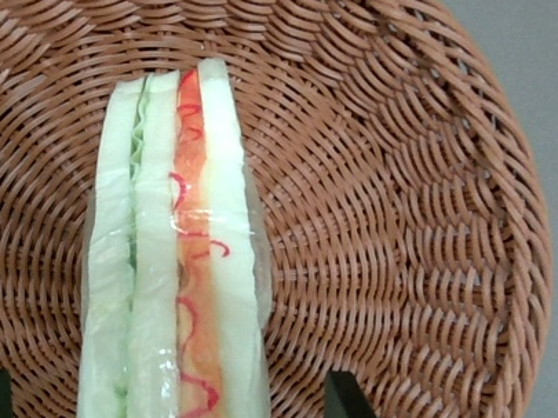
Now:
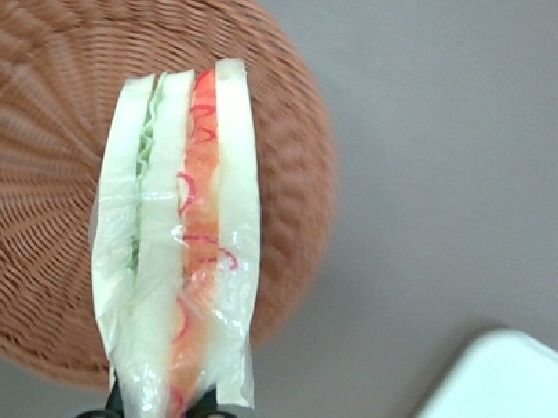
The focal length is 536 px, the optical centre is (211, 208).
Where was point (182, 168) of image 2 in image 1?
moved
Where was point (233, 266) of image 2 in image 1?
moved
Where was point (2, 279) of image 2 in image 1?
out of view
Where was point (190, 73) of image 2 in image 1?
moved
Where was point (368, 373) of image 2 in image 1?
out of view
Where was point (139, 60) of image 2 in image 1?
hidden
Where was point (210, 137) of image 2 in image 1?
moved
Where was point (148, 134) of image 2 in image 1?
moved
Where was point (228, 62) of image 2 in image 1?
moved
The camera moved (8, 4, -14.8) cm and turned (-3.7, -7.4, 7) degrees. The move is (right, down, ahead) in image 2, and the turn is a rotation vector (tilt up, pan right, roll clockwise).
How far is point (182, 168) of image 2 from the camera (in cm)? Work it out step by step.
Match in image 1: it moved, so can't triangulate
Depth by eye ≈ 17.0 cm
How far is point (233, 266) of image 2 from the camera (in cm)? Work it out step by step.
Match in image 1: it moved, so can't triangulate
Depth by eye ≈ 15.1 cm
